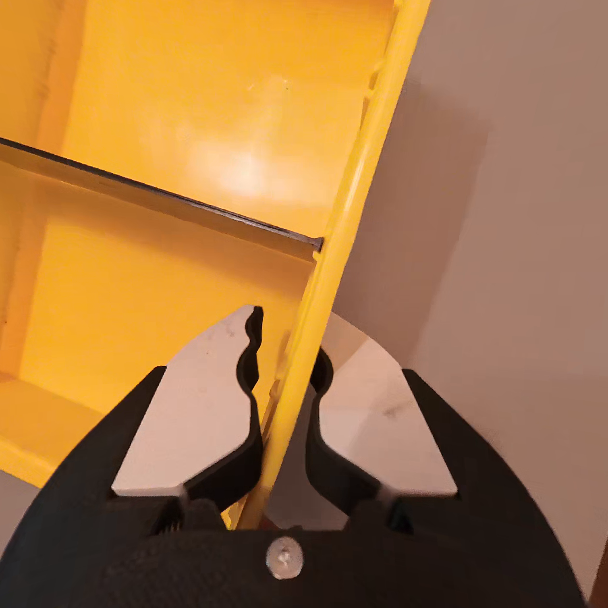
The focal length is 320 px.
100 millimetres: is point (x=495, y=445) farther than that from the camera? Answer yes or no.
Yes

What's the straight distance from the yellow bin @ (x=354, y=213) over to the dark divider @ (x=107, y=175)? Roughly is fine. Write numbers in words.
One hundred twelve millimetres

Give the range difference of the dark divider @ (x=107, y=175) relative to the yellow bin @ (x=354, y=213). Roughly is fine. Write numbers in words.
Fifty-three millimetres

